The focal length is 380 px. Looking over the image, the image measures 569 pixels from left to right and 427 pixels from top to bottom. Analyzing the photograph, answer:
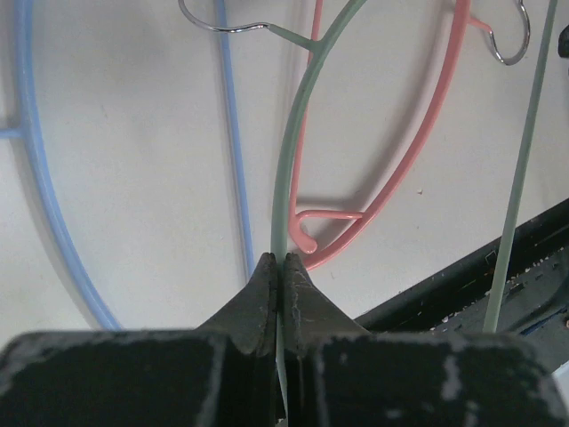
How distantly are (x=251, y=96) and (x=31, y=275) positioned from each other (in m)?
0.161

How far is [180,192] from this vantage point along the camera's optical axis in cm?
23.0

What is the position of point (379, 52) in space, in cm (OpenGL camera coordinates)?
(6.7, 11.3, -26.7)

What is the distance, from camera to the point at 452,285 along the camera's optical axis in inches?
12.86

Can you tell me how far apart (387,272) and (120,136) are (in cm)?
20.8

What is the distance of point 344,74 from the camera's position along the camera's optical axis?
0.259 metres

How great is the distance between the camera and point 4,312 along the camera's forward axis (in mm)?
204

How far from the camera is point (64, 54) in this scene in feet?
0.655

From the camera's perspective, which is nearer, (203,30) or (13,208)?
(13,208)

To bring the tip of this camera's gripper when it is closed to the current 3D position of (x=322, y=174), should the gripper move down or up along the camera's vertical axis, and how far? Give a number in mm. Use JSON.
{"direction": "up", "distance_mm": 45}

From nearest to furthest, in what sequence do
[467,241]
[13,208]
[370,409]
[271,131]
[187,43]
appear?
[370,409]
[13,208]
[187,43]
[271,131]
[467,241]

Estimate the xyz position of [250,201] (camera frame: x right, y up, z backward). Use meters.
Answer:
(-0.022, 0.008, -0.246)

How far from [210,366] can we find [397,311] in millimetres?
296

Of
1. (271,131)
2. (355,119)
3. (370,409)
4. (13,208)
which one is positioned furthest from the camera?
(355,119)

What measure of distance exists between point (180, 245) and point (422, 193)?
0.185 meters

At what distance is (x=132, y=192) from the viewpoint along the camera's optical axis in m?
0.220

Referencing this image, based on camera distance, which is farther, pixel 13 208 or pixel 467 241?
pixel 467 241

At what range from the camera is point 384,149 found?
279 millimetres

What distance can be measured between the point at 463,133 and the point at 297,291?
10.26 inches

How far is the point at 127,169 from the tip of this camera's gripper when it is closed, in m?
0.120

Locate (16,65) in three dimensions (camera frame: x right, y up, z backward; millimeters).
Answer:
(-135, 75, -192)

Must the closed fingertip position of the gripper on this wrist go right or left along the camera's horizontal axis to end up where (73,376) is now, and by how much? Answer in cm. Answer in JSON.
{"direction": "left", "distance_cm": 1.7}

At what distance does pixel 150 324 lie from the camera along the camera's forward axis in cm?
23.2

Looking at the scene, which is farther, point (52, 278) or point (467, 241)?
point (467, 241)

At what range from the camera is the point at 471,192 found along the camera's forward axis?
1.033 feet

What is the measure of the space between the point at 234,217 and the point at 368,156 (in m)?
0.107

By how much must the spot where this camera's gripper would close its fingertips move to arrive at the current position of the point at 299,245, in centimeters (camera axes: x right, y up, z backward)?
(1.1, -0.4, -10.9)
